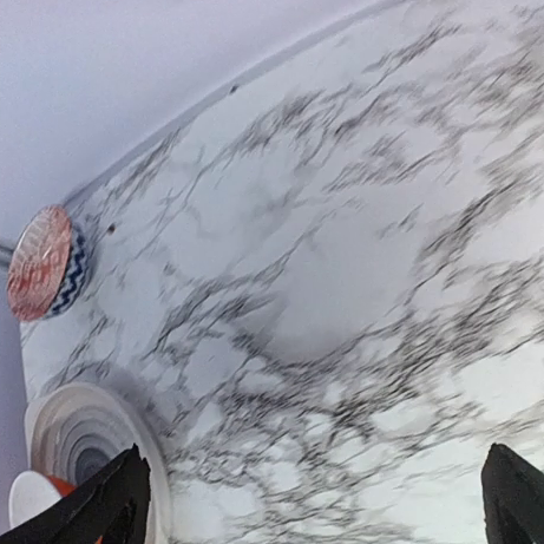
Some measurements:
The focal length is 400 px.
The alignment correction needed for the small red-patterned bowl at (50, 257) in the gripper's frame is 0.27 m to the left and 0.05 m down.
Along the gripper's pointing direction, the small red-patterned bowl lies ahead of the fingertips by 0.26 m.
